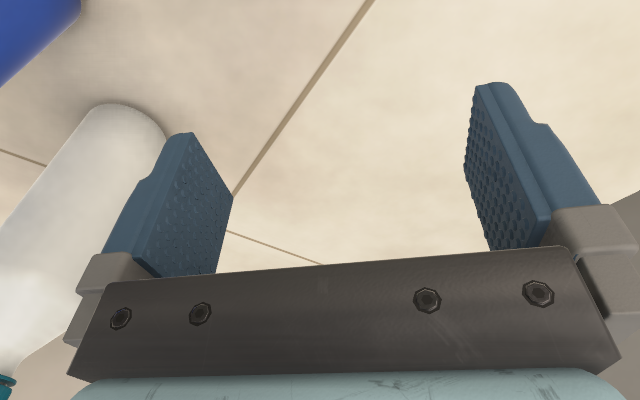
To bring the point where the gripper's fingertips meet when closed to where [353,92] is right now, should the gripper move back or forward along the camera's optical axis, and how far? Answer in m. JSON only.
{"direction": "forward", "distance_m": 0.115}

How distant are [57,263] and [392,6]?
0.230 metres

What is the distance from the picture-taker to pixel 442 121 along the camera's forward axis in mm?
261

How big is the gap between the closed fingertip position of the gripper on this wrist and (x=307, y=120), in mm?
142

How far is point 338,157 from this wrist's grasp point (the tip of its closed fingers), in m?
0.164

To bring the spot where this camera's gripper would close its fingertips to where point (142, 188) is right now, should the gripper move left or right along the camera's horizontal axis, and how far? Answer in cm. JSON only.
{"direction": "left", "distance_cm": 6.0}

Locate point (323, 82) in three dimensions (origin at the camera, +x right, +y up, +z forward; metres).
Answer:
(0.002, 0.081, 0.240)

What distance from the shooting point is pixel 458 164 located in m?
0.294

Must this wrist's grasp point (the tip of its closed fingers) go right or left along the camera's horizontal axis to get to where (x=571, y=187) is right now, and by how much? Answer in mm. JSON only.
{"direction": "right", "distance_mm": 50}

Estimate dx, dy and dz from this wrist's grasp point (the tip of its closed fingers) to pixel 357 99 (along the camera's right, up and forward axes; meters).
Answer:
(0.022, 0.054, 0.119)

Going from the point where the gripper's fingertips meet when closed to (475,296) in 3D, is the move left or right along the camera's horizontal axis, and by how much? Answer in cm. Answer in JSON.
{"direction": "right", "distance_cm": 2.1}

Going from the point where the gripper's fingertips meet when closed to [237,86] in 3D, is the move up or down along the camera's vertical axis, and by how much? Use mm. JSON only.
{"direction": "up", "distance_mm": 61}

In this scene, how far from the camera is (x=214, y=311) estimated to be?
6.8 cm

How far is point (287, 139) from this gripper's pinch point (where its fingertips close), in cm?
15.6

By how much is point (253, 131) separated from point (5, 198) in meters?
0.279

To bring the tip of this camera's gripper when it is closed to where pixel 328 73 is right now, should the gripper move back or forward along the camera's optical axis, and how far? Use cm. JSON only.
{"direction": "forward", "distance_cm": 10.5}

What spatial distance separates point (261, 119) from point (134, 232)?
183mm

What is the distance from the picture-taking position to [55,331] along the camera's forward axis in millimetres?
182

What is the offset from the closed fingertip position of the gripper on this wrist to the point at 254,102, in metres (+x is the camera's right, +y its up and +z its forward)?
(-0.053, 0.053, 0.124)

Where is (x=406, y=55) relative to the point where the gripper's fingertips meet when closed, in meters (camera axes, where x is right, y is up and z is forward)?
(0.050, 0.074, 0.093)
